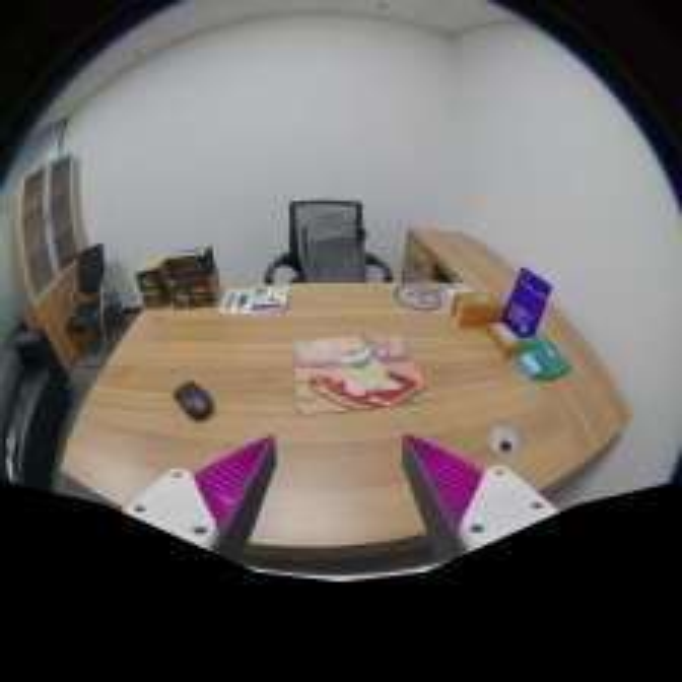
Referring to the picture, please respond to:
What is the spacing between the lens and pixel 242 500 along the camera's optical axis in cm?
8.8

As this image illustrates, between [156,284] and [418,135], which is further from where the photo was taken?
[418,135]

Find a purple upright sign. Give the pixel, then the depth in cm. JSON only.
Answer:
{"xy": [531, 299], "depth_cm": 62.1}

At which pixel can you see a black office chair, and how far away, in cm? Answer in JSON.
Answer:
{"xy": [327, 242], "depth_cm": 132.1}

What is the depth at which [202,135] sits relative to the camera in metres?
1.197

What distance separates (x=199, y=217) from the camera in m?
1.585

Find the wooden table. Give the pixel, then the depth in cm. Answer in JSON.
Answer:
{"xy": [290, 458], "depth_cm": 39.7}

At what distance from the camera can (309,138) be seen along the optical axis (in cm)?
135.4

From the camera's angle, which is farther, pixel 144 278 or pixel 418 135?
pixel 418 135

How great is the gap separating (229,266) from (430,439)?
1.895 m

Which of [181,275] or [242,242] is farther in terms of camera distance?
[242,242]

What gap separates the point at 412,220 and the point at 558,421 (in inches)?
66.61

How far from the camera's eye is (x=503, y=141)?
0.958 m

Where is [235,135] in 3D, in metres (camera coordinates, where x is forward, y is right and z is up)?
(1.258, -0.701, 1.355)

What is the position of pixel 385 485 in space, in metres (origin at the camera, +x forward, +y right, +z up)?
(0.366, 0.068, -0.227)

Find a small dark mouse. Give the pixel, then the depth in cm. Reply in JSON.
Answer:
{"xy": [193, 400], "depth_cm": 43.2}

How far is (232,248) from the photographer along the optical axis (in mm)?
1773

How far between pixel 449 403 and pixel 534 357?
1.056 ft

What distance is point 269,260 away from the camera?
1.872 m

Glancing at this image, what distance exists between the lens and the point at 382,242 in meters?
1.855

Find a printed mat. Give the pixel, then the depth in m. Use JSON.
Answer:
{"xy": [357, 376], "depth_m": 0.543}

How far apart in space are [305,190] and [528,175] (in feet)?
4.570
